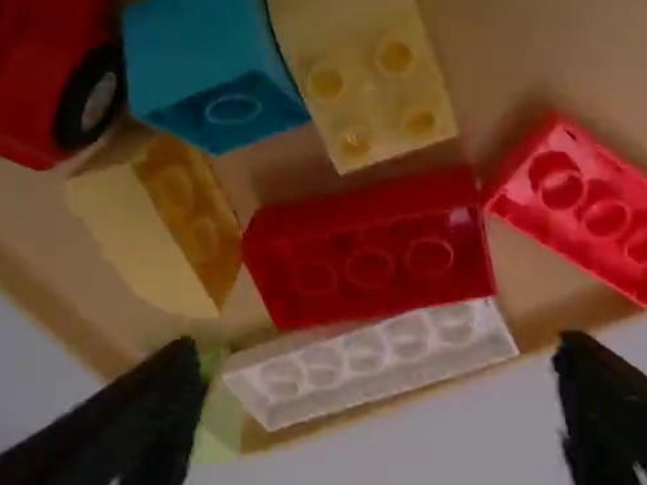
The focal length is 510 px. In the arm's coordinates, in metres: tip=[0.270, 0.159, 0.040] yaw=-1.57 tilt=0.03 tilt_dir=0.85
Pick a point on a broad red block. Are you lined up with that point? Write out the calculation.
Broad red block: pixel (398, 245)
Where the gripper would land: (384, 240)
Offset right in the picture: about 0.003 m
Offset up in the picture: about -0.002 m
Picture right, in the arm's axes = (cos(yaw), sin(yaw)) = (cos(-1.57), sin(-1.57)) = (0.001, -1.000)
Picture up, in the arm's axes = (-sin(yaw), cos(yaw)) = (1.000, 0.001)
Move = offset right * picture right + offset up * picture up = 0.003 * (0.001, -1.000) + (-0.002) * (1.000, 0.001) = (-0.002, -0.003) m
New position = tip + move = (0.270, 0.159) + (-0.002, -0.003) = (0.268, 0.156) m
Length of the move = sqrt((-0.002)^2 + (-0.003)^2) = 0.004 m
Lined up (within 0.02 m)? 0.004 < 0.02, so yes
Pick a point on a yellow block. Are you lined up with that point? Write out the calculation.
Yellow block: pixel (147, 195)
Where the gripper would land: (384, 240)
Offset right in the picture: about -0.056 m
Offset up in the picture: about 0.017 m
Picture right, in the arm's axes = (cos(yaw), sin(yaw)) = (cos(-1.57), sin(-1.57)) = (0.001, -1.000)
Picture up, in the arm's axes = (-sin(yaw), cos(yaw)) = (1.000, 0.001)
Move = offset right * picture right + offset up * picture up = -0.056 * (0.001, -1.000) + 0.017 * (1.000, 0.001) = (0.017, 0.056) m
New position = tip + move = (0.270, 0.159) + (0.017, 0.056) = (0.287, 0.215) m
Length of the move = sqrt(0.017^2 + 0.056^2) = 0.059 m
Lined up (within 0.02 m)? 0.059 >= 0.02, so no
